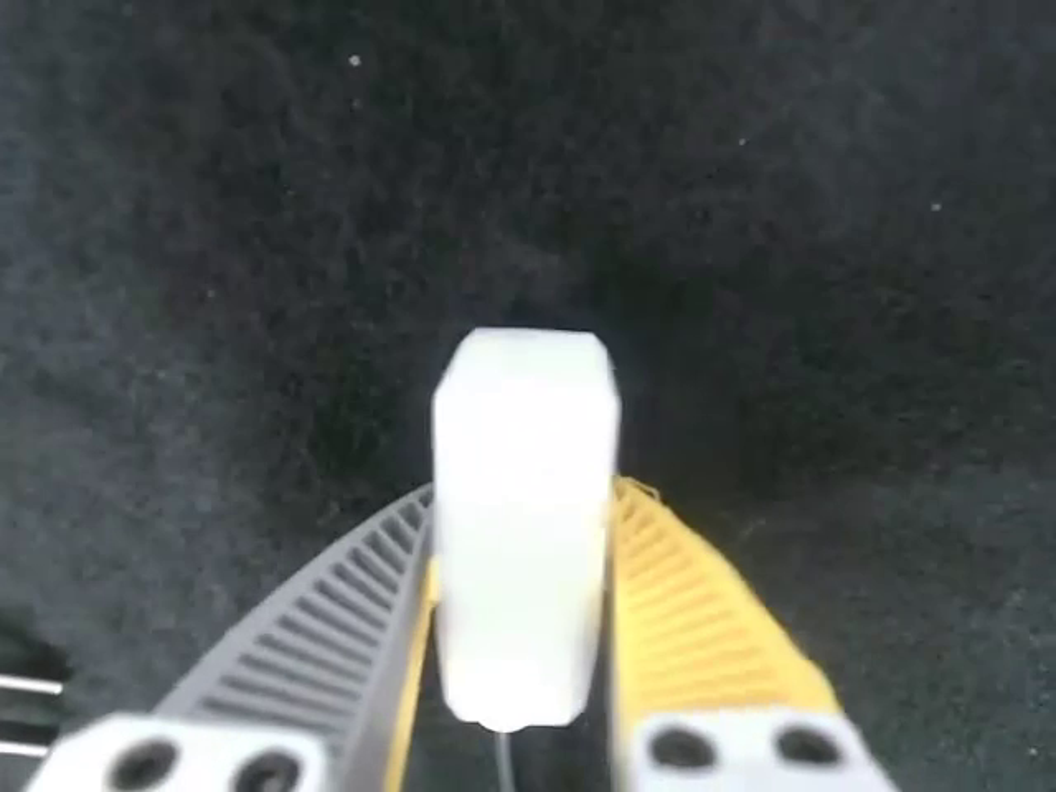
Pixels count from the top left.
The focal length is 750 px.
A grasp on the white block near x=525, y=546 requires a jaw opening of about 0.9 in.
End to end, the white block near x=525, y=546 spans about 2.4 in.
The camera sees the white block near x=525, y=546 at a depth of 4.0 in.
